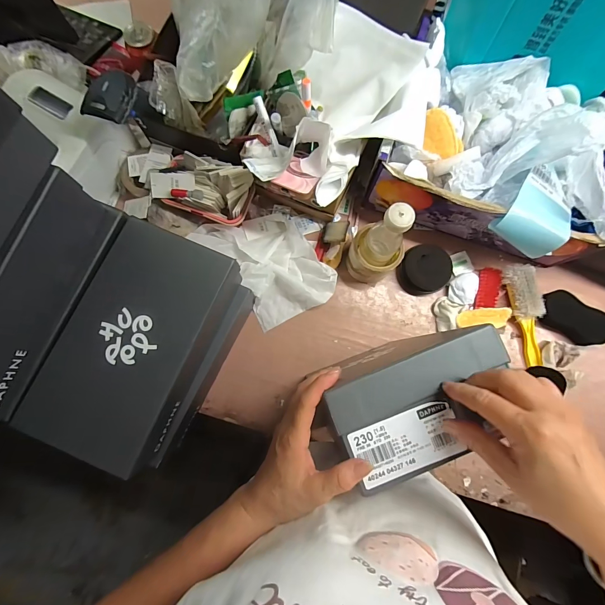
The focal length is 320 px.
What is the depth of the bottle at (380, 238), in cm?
54.8
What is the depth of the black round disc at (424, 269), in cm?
62.7
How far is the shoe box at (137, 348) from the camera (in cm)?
46.0
